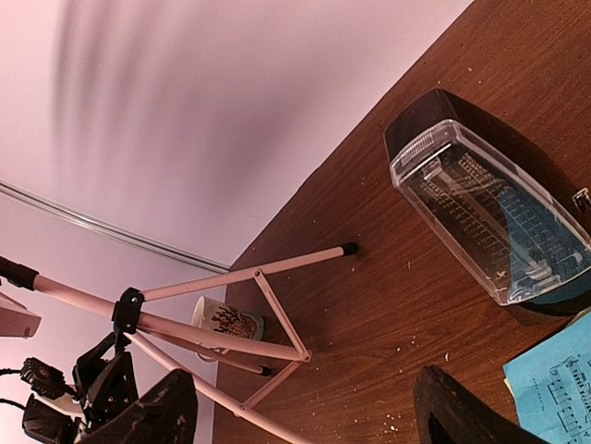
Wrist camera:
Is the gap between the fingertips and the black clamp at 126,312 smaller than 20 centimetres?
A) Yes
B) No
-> B)
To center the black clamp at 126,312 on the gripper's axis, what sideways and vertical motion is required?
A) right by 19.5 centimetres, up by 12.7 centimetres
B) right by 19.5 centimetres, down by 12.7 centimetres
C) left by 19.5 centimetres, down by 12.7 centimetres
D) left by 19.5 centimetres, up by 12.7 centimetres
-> C)
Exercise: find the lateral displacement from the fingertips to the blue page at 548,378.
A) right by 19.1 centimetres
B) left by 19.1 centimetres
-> A)
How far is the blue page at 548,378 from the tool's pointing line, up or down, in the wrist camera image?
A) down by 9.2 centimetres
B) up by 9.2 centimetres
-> A)
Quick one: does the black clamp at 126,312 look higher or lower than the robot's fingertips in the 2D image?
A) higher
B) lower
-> A)
